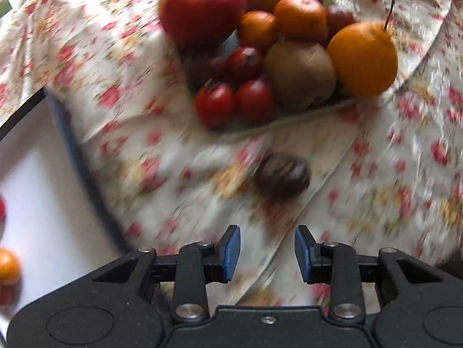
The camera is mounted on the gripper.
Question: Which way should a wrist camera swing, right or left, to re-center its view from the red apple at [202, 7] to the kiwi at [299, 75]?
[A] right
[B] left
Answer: [A] right

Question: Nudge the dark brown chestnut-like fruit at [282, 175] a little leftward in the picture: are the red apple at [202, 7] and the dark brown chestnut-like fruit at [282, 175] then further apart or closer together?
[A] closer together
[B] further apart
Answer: [A] closer together

